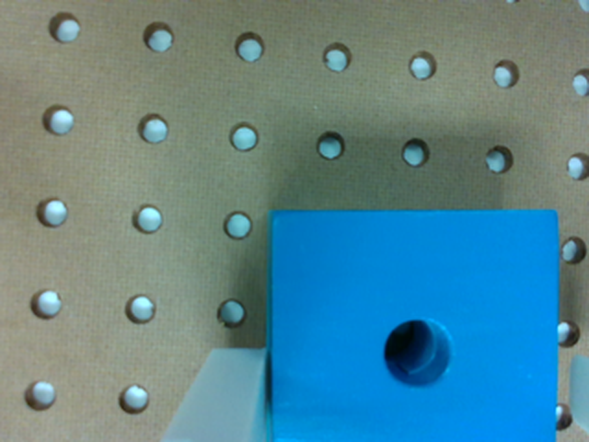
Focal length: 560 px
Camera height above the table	0.163 meters
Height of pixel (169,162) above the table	0.000 meters
